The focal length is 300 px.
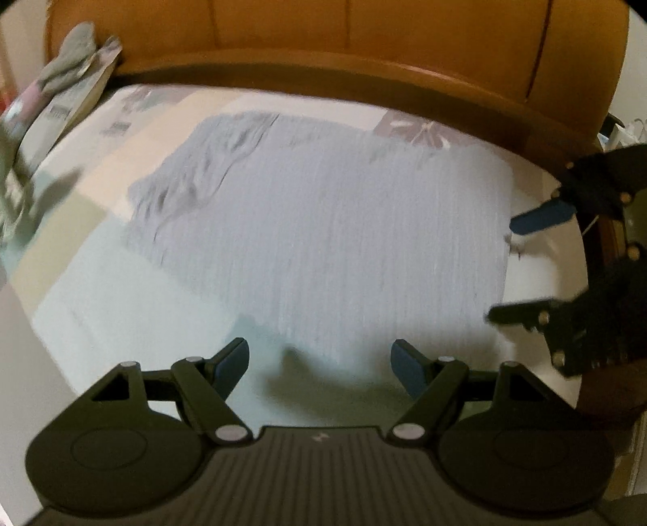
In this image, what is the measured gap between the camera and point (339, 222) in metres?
0.24

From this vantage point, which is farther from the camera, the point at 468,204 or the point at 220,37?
the point at 220,37

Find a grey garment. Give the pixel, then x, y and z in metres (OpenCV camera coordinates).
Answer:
(332, 226), at (0.010, -0.037, 0.238)

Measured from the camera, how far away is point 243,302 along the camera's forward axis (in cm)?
23.5

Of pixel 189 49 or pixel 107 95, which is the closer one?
pixel 189 49

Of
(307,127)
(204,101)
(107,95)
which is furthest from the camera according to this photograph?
(107,95)

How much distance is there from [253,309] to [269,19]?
0.45 metres

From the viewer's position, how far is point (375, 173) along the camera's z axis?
0.876ft

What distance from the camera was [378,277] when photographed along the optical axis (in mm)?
215

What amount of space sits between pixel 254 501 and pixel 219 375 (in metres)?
0.07

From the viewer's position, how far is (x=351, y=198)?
0.25m

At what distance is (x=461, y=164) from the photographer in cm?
27.7

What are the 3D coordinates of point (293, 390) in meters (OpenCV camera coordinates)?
(-0.018, 0.085, 0.204)

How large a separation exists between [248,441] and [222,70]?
24.63 inches

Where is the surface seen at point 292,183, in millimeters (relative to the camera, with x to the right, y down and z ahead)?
(-24, -80, 263)

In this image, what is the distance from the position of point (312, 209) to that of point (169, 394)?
0.627ft

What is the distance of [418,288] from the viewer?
0.689ft

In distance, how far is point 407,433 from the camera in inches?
2.38
